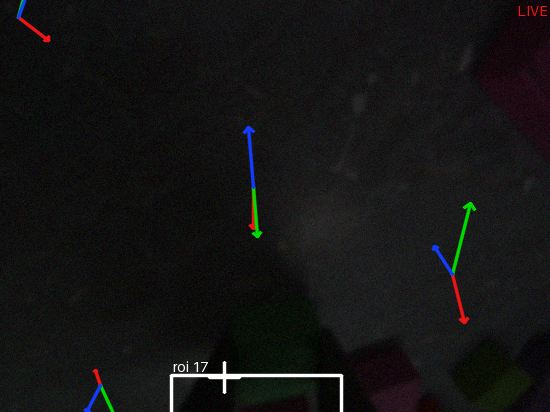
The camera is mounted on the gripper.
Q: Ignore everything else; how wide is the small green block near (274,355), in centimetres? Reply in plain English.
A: Something like 2.8 cm.
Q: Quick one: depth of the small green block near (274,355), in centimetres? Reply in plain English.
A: I'd estimate 8.1 cm.
